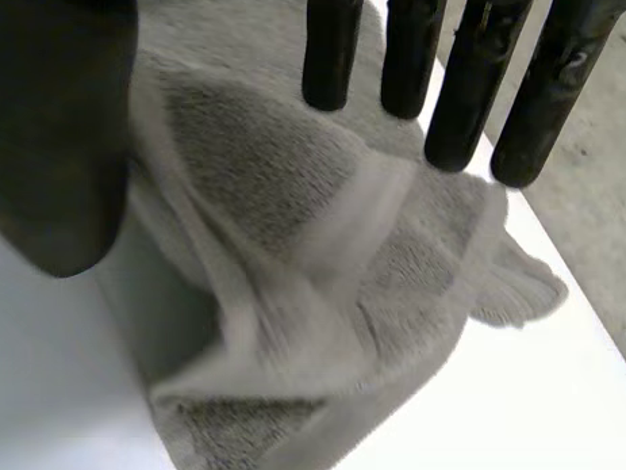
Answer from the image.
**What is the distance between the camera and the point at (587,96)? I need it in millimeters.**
The camera is 552 millimeters from the point at (587,96).

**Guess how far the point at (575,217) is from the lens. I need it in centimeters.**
Somewhere near 57.7 centimeters.

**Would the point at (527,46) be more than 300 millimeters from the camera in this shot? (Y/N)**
Y

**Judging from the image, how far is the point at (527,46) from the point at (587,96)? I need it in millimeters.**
About 83 millimeters apart.

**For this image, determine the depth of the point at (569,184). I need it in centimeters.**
57.5 centimeters from the camera.

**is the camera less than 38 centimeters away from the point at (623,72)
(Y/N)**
N

